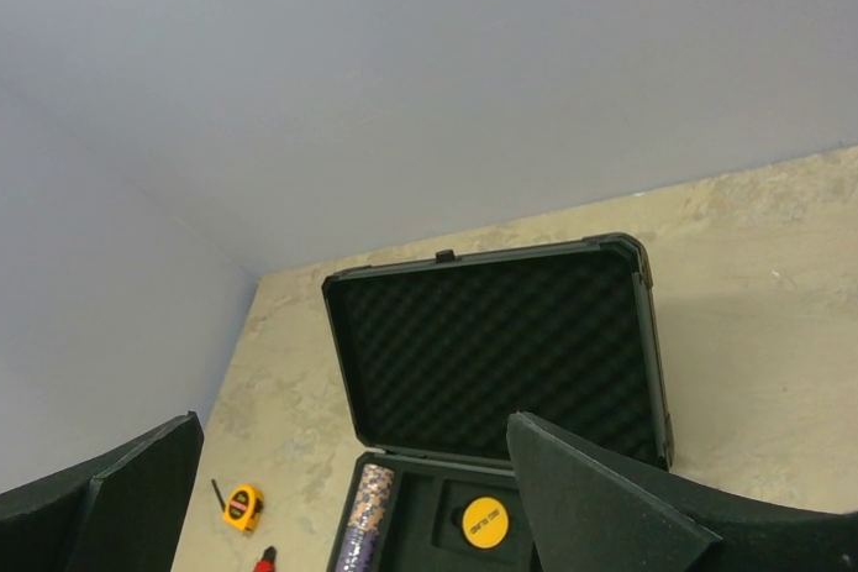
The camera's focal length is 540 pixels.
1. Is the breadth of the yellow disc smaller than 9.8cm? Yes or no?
yes
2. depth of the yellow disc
I'd estimate 53.5cm.
